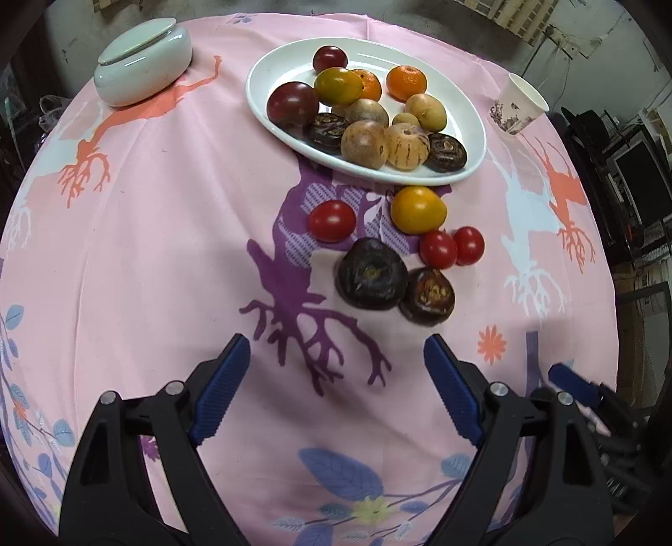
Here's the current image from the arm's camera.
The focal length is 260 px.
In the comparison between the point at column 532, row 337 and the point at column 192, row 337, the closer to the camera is the point at column 192, row 337.
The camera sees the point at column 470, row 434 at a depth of 0.063 metres.
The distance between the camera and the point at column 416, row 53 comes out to 0.295 metres.
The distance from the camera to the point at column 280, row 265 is 0.174 metres.
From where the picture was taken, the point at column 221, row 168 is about 0.185 metres away.
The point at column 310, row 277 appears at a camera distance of 0.175 metres.
